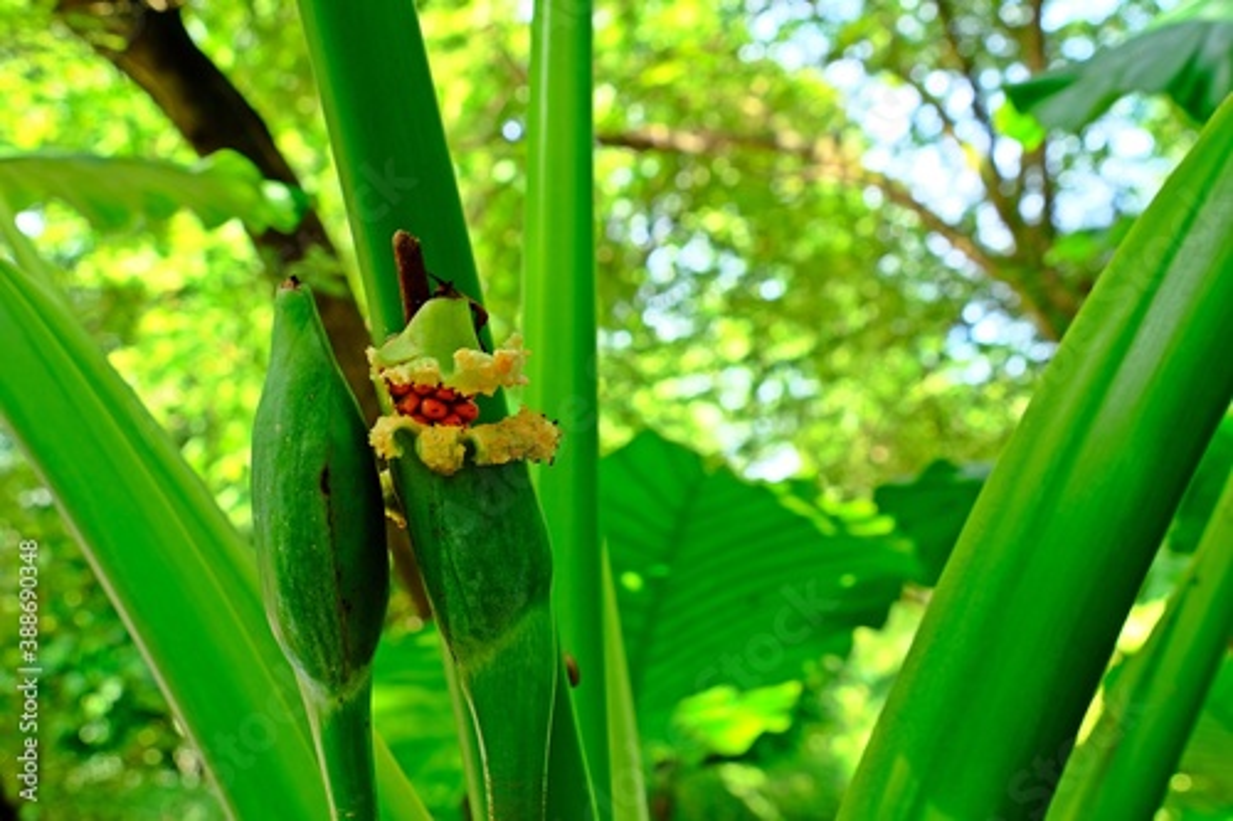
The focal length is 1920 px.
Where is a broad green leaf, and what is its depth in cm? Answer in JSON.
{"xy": [728, 578], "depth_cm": 183.4}
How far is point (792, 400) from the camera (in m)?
5.360
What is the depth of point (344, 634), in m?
0.863
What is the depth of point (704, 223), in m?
5.381
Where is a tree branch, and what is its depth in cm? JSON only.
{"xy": [849, 176], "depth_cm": 456.4}
